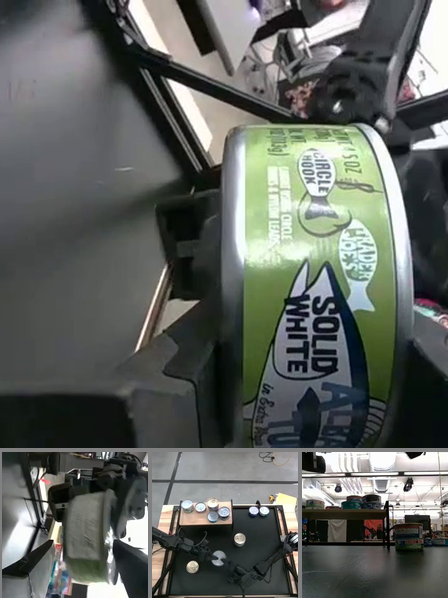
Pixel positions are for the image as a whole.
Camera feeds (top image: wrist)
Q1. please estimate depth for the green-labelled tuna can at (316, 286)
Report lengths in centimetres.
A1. 7.2cm

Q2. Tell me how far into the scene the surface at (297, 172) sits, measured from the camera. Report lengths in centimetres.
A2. 8.3cm

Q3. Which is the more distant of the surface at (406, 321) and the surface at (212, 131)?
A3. the surface at (212, 131)

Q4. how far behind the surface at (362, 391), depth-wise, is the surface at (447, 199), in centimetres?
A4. 10.2cm

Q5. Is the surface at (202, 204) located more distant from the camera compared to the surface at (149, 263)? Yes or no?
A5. no

